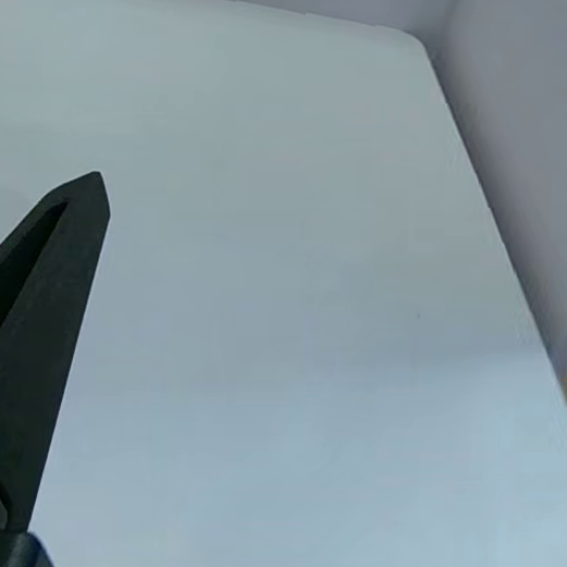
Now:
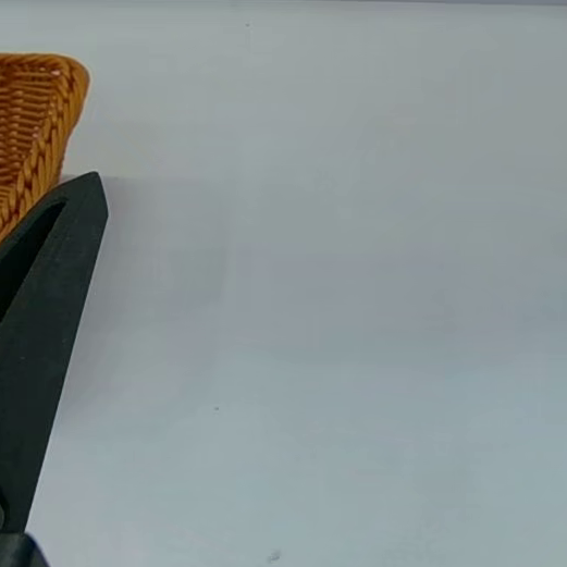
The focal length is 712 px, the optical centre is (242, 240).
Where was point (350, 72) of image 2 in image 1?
[160, 81]
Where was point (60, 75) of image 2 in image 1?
out of view
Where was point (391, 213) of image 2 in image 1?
[177, 250]
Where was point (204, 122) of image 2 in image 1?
[2, 125]
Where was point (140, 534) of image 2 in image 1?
out of view
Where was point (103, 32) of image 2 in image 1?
out of view
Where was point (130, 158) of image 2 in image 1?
out of view
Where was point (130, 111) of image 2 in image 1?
out of view
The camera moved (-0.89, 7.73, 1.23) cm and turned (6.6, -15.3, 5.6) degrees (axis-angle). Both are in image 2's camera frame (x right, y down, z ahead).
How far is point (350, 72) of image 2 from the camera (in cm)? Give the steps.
Match in image 1: (160, 81)
Lens distortion: small
With the camera's turn undone = (160, 81) rotated by (-6.6, 15.3, -5.6) degrees = (340, 165)
Shift in y = 165 - 72 = 93 px
Pixels from centre = 165 - 240 = -75 px
Depth = (focal length × move down - pixels from centre × move ahead) / shift = (712 × 7.73 - (-75) × 1.23) / 93 = (5503.76 - (-92.25)) / 93 = 5596.01 / 93 = 60.2 cm
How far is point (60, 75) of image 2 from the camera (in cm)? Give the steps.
Match in image 1: out of view, so can't triangulate
Depth by eye ≈ 43.4 cm
